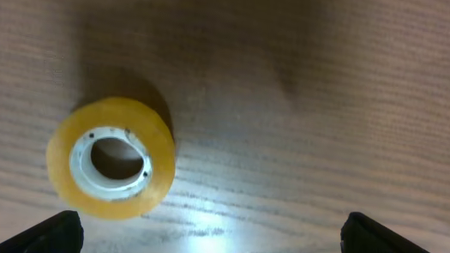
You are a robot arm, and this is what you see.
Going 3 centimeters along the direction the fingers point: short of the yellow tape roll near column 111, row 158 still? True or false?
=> true
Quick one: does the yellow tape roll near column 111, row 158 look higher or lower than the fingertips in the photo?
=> higher
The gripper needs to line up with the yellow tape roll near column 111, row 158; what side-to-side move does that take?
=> left: 4.8 centimeters
